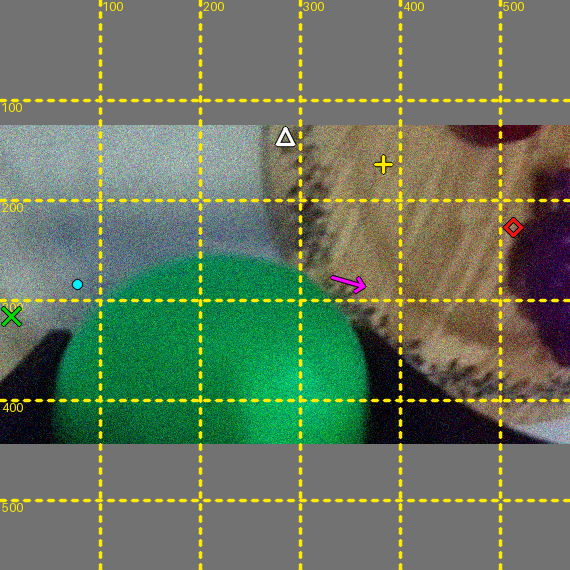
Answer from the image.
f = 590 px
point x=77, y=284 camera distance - 14.2 inches
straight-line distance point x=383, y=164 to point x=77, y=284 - 8.1 inches
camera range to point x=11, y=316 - 14.5 inches
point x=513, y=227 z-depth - 13.5 inches
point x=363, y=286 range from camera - 13.6 inches
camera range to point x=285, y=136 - 12.9 inches
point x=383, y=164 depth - 13.3 inches
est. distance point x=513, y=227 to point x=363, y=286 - 4.0 inches
